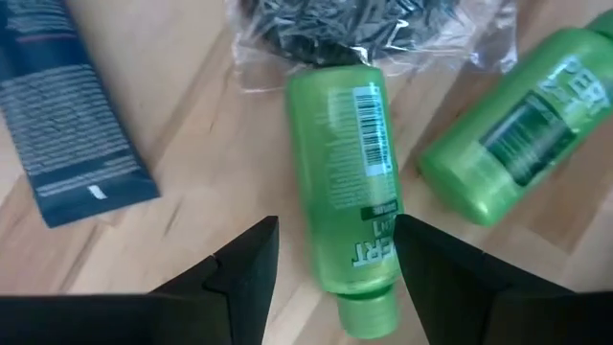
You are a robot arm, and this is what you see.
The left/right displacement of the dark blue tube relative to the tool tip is 4 in left.
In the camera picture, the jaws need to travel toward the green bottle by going up.
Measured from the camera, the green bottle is 4 in away.
